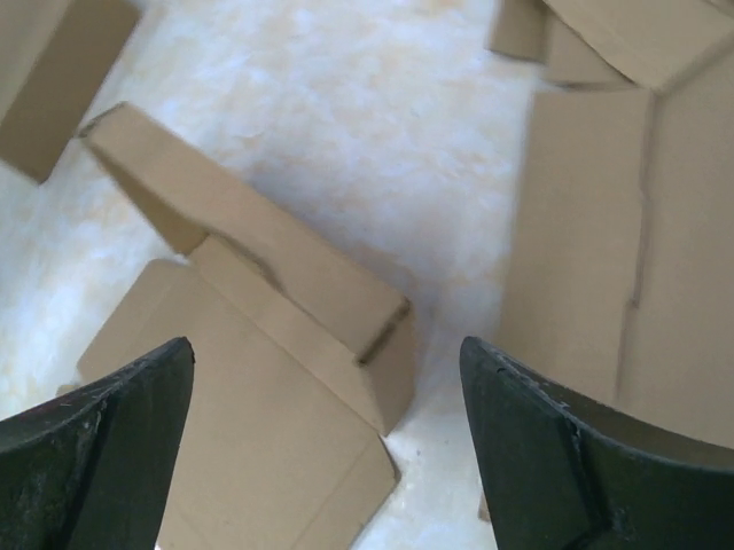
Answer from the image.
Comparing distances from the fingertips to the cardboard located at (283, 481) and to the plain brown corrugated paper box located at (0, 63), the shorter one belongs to the cardboard.
